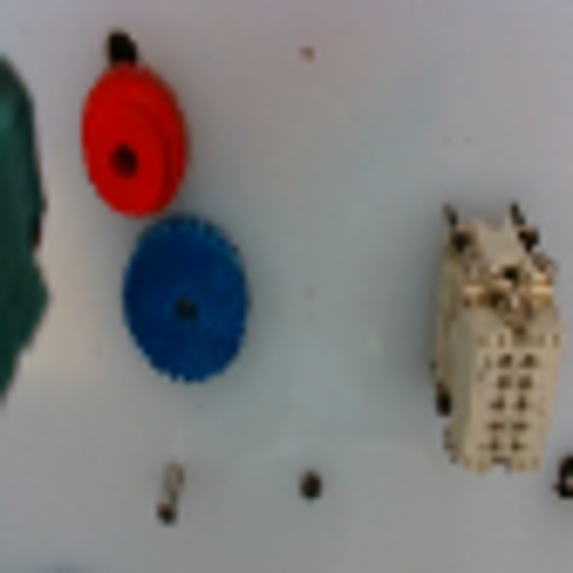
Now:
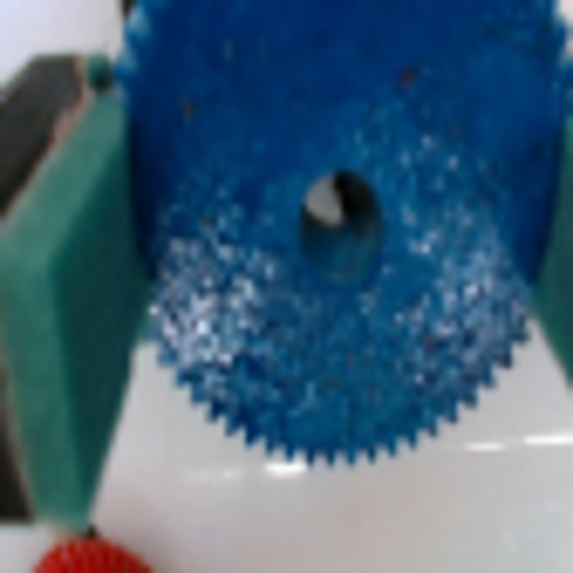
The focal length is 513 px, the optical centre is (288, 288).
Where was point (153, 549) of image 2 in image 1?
out of view
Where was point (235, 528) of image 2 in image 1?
out of view
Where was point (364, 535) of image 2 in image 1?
out of view
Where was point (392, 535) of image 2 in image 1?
out of view
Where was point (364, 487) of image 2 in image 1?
out of view
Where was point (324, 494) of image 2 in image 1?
out of view
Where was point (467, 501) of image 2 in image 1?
out of view
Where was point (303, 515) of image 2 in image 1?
out of view
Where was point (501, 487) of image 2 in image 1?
out of view
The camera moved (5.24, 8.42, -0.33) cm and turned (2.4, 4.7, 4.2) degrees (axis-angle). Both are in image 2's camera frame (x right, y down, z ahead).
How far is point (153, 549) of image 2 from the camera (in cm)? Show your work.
Match in image 1: out of view, so can't triangulate
Depth ≈ 33.1 cm
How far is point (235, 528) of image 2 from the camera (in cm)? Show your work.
Match in image 1: out of view, so can't triangulate
Depth ≈ 33.4 cm
